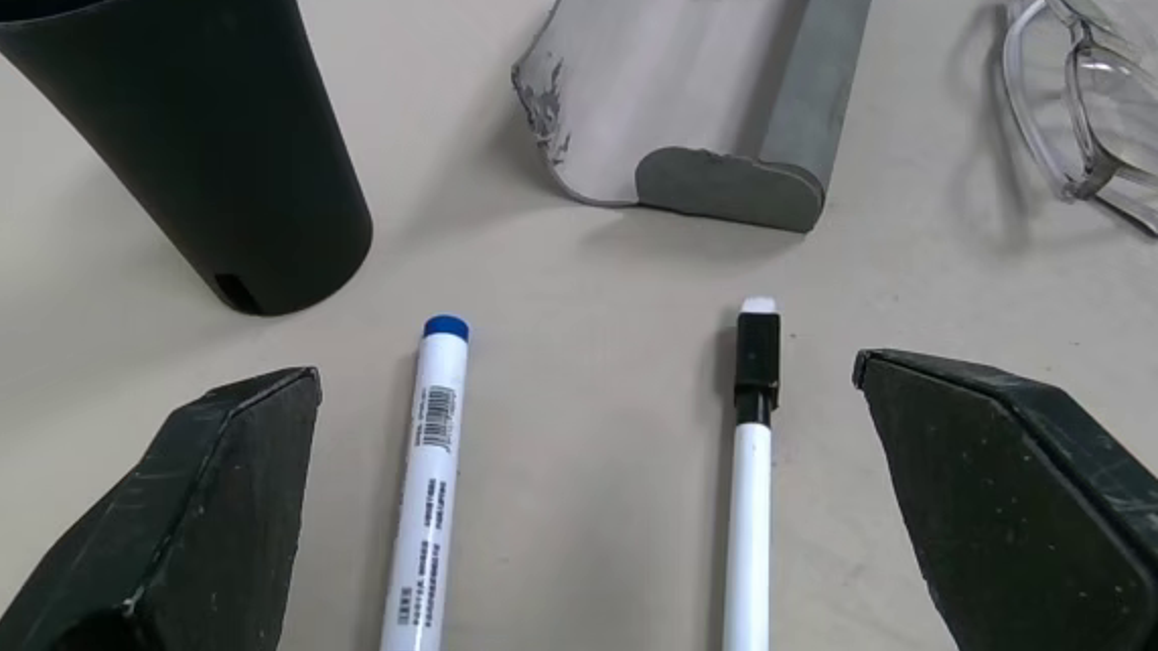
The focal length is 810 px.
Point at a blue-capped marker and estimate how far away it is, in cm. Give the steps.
Pixel: (420, 558)
Endpoints: (400, 515), (453, 521)
Size in the image = sqrt((453 - 400)^2 + (521 - 515)^2) = 53 px
Real size ≈ 1.2 cm
Distance from the camera = focal length * real size / size in the image = 810 * 1.2 / 53 = 18.3 cm
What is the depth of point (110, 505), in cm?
6.6
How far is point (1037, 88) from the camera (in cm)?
25.2
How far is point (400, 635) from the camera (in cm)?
16.4
